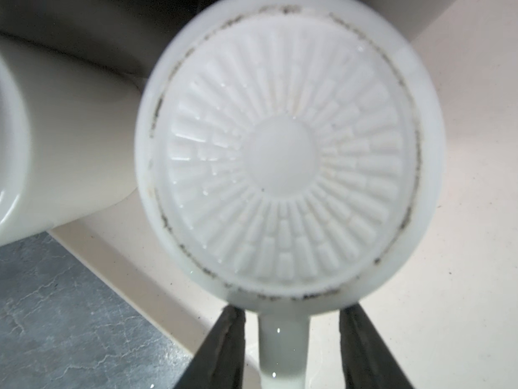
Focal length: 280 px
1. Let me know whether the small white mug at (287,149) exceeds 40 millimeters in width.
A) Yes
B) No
A)
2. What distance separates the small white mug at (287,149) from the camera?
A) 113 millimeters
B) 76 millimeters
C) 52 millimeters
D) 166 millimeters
B)
